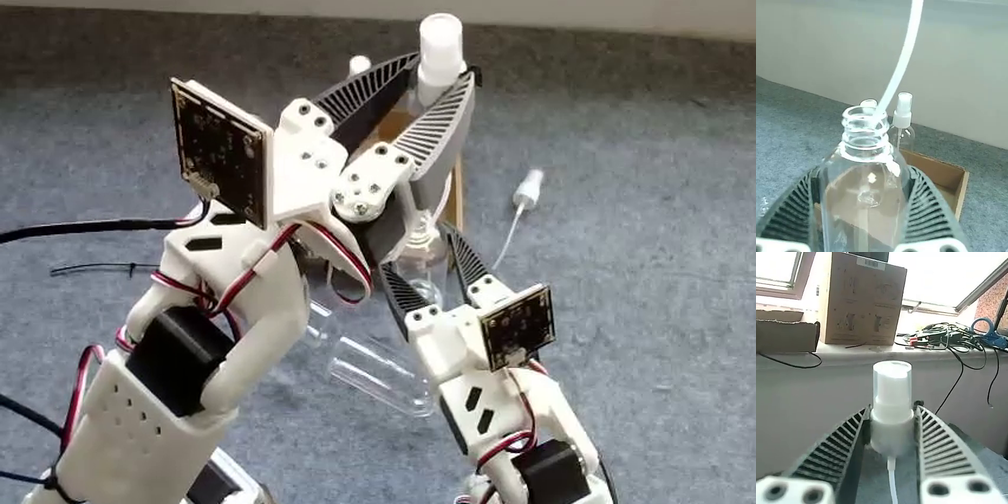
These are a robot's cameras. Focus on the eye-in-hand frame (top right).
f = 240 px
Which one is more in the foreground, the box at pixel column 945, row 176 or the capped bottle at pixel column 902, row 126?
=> the capped bottle
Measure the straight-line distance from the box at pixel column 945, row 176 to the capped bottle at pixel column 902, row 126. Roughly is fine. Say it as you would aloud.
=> eleven centimetres
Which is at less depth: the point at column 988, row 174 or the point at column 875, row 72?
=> the point at column 988, row 174
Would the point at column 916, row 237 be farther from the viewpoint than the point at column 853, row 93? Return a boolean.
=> false
